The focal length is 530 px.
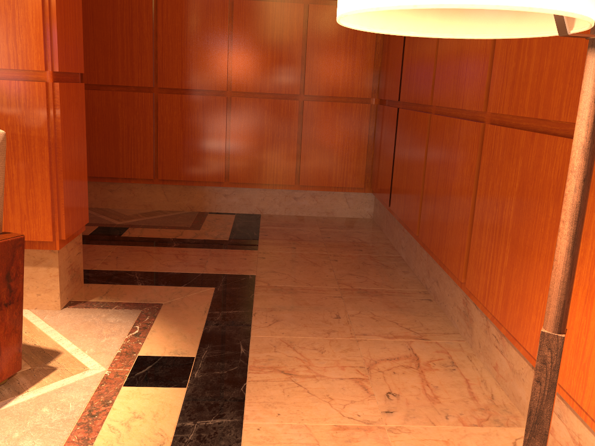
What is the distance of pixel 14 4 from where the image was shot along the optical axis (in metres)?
2.27

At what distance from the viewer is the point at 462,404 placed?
2066 mm

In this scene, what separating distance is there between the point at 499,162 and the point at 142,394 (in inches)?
65.6

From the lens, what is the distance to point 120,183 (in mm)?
4729

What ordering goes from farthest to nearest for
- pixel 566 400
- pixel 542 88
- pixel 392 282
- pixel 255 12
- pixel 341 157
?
pixel 341 157, pixel 255 12, pixel 392 282, pixel 542 88, pixel 566 400

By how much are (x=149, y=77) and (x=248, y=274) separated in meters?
2.16

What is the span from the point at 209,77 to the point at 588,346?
371 centimetres

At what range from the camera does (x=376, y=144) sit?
4.61 metres

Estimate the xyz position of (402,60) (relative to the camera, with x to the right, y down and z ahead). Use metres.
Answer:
(0.79, -1.22, 3.92)

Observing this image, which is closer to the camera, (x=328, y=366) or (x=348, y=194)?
(x=328, y=366)

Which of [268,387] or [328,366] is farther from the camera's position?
[328,366]

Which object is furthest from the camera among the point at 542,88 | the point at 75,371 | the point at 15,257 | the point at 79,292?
the point at 79,292

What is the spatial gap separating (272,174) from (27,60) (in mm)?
2599

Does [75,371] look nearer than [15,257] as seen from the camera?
No

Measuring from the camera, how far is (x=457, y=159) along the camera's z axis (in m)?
2.62

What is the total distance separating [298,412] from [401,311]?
3.62 feet

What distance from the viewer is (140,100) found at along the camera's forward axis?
4.50 metres

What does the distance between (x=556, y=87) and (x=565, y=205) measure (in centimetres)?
119

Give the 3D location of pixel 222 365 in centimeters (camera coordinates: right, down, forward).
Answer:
(-31, 60, 225)

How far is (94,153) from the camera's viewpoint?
181 inches

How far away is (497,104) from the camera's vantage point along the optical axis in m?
2.17

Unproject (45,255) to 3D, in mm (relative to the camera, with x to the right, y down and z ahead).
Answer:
(-1239, 161, 2605)

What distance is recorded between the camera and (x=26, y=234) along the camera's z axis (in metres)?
2.54
